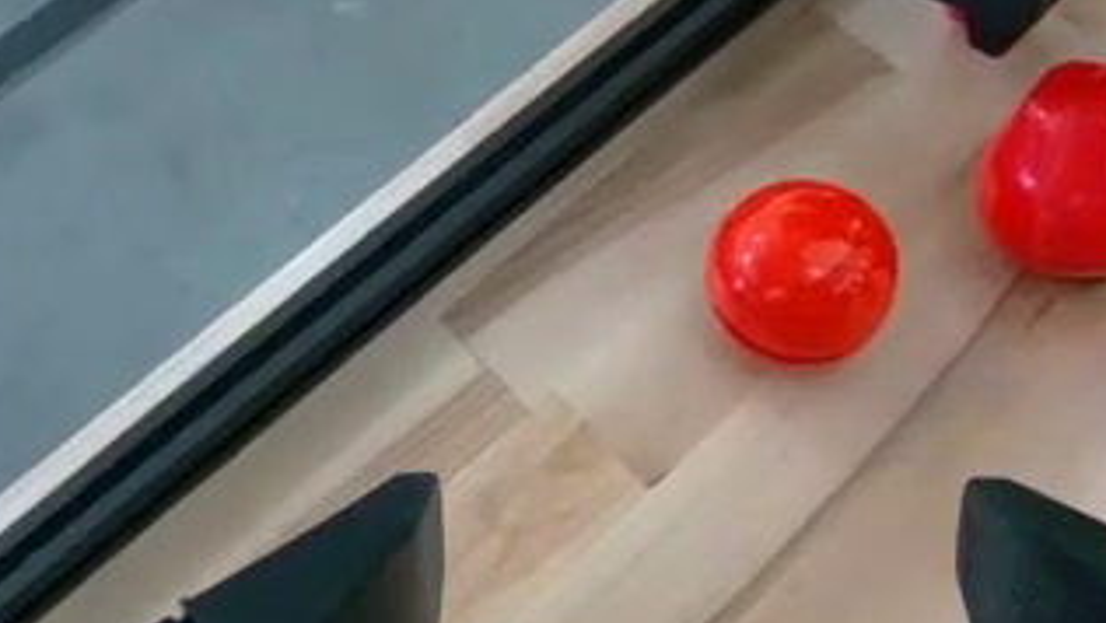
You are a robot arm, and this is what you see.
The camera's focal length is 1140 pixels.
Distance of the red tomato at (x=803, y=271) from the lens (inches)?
Maybe 12.4 in.
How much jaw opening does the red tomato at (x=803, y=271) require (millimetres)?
That'd be about 53 mm.
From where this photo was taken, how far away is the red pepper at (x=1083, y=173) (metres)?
Depth: 0.310 m.
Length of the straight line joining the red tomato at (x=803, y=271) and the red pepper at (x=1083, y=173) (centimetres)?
The distance is about 8.1 cm.
